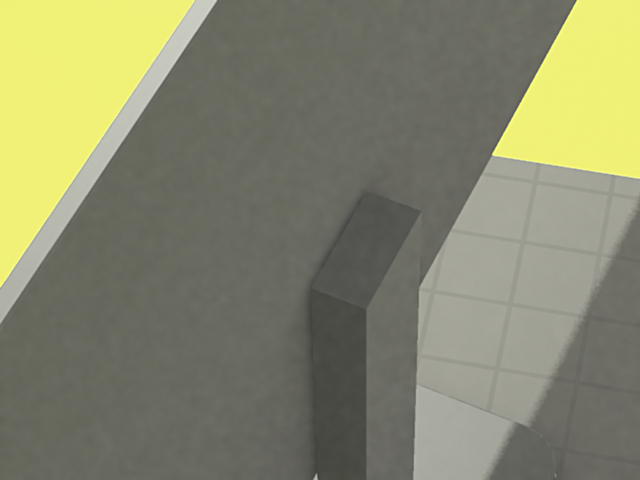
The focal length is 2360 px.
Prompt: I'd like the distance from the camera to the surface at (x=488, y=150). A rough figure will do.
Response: ~119cm.

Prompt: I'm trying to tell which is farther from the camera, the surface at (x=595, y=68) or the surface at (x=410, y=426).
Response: The surface at (x=595, y=68).

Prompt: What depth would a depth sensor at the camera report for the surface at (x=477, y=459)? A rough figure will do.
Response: ~123cm.

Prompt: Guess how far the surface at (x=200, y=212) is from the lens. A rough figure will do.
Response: ~81cm.

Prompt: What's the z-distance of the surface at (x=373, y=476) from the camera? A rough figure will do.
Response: ~108cm.

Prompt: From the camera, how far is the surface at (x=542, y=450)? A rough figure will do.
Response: ~123cm.

